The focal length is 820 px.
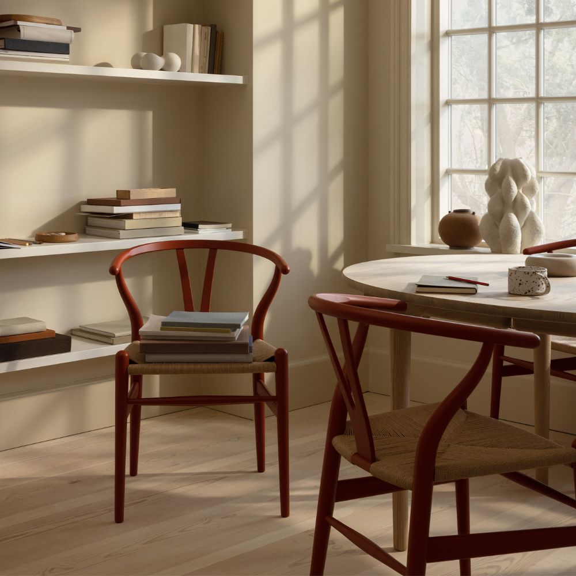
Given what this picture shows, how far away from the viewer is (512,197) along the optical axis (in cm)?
333

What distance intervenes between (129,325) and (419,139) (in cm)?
158

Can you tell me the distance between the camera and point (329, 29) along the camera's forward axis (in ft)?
12.1

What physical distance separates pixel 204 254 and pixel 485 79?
1.49 m

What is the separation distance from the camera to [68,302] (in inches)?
131

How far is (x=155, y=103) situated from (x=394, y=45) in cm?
113

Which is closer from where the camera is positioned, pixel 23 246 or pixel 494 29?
pixel 23 246

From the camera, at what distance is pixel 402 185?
3824mm

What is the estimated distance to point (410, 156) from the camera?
12.4ft

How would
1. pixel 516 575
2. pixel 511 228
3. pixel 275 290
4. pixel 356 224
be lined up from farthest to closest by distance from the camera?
pixel 356 224 → pixel 511 228 → pixel 275 290 → pixel 516 575

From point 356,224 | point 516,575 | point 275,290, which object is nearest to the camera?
point 516,575

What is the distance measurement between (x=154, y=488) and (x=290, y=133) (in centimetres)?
163

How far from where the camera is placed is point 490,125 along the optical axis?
369cm

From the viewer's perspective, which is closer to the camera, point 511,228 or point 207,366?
point 207,366

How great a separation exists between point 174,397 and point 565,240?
1604 mm

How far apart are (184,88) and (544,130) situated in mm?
1569

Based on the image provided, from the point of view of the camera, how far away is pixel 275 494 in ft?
9.00

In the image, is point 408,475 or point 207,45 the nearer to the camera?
point 408,475

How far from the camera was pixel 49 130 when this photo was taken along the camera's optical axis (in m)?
3.20

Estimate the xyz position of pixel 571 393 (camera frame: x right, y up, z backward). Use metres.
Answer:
(1.15, -0.43, -3.34)

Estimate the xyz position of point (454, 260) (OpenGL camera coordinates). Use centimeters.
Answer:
(53, 9, -261)

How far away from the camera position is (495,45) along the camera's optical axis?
363cm

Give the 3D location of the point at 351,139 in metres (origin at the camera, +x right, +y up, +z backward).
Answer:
(0.30, 0.70, -3.86)
